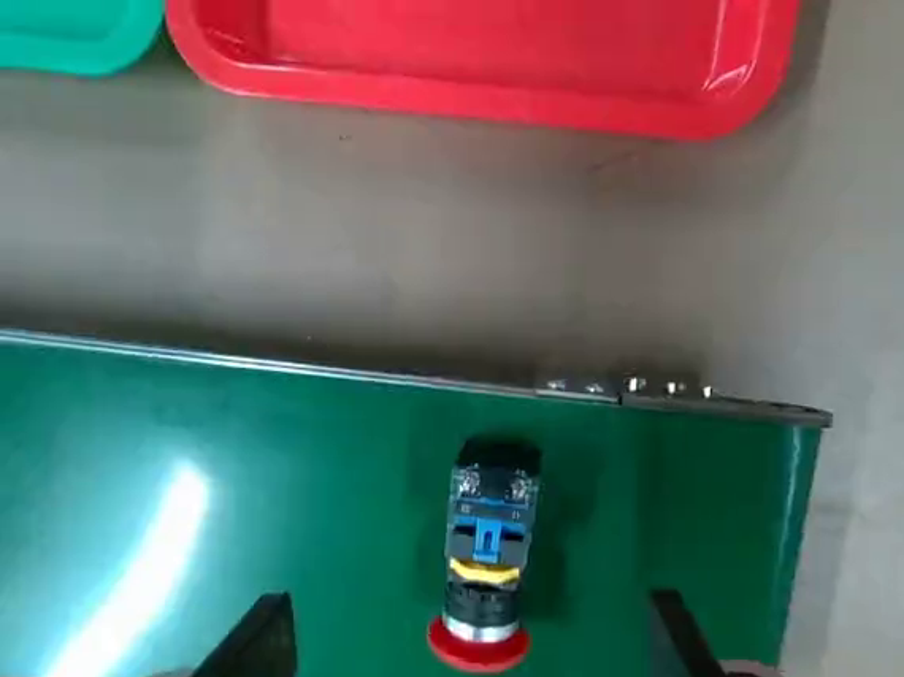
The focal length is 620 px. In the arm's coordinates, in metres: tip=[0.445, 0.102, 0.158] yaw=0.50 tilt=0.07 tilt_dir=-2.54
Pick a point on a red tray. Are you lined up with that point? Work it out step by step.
Red tray: pixel (643, 67)
Spot straight below the gripper: (495, 524)
Gap right in the image ~ 0.059 m
Gap up in the image ~ 0.181 m
Image right, in the arm's axes = (cos(yaw), sin(yaw)) = (cos(0.50), sin(0.50)) = (0.878, 0.479)
Image up, in the arm's axes = (-sin(yaw), cos(yaw)) = (-0.479, 0.878)
Move = gap right * image right + gap up * image up = 0.059 * (0.878, 0.479) + 0.181 * (-0.479, 0.878) = (-0.035, 0.187) m
Target = tip + move = (0.445, 0.102) + (-0.035, 0.187) = (0.410, 0.289) m
Distance to move = sqrt((-0.035)**2 + 0.187**2) = 0.190 m
Lined up (within 0.02 m)? 0.190 >= 0.02, so no
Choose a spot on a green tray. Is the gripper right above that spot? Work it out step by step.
Green tray: pixel (178, 484)
Spot straight below the gripper: (495, 524)
Gap right in the image ~ -0.133 m
Gap up in the image ~ 0.002 m
Image right, in the arm's axes = (cos(yaw), sin(yaw)) = (cos(0.50), sin(0.50)) = (0.878, 0.479)
Image up, in the arm's axes = (-sin(yaw), cos(yaw)) = (-0.479, 0.878)
Move = gap right * image right + gap up * image up = -0.133 * (0.878, 0.479) + 0.002 * (-0.479, 0.878) = (-0.118, -0.062) m
Target = tip + move = (0.445, 0.102) + (-0.118, -0.062) = (0.327, 0.040) m
Distance to move = sqrt((-0.118)**2 + (-0.062)**2) = 0.133 m
Lined up (within 0.02 m)? 0.133 >= 0.02, so no
